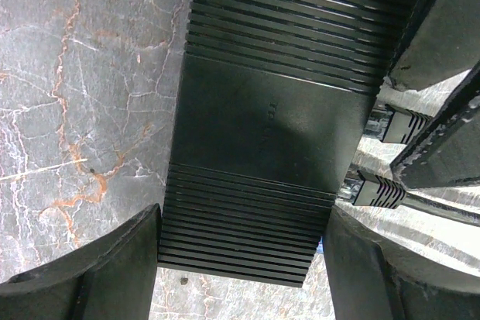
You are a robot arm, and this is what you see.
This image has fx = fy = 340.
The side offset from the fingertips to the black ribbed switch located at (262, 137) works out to 0.7 centimeters to the right.
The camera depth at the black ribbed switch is 11.7 centimeters.
